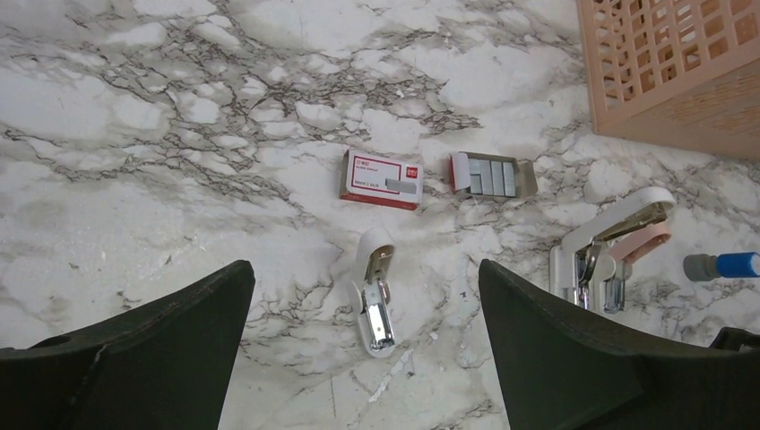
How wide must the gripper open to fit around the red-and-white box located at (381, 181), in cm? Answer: 4.0
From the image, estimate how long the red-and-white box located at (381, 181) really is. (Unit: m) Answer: 0.070
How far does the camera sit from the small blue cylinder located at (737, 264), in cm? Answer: 41.1
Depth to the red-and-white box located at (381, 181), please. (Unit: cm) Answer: 32.4
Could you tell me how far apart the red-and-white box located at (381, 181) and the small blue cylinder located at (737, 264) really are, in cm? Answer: 39.8
